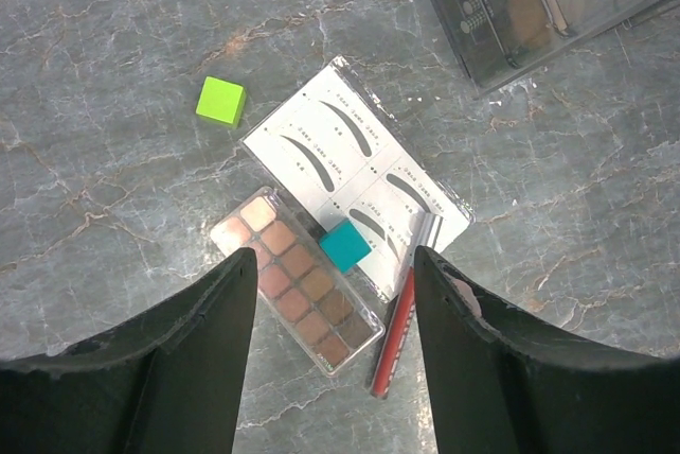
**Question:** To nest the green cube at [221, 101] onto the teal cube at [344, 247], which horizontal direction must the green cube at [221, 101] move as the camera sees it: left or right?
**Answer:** right

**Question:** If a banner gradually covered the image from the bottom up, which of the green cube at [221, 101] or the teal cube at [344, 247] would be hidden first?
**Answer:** the teal cube

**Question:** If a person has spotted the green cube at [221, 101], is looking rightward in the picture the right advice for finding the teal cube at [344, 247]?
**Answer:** yes

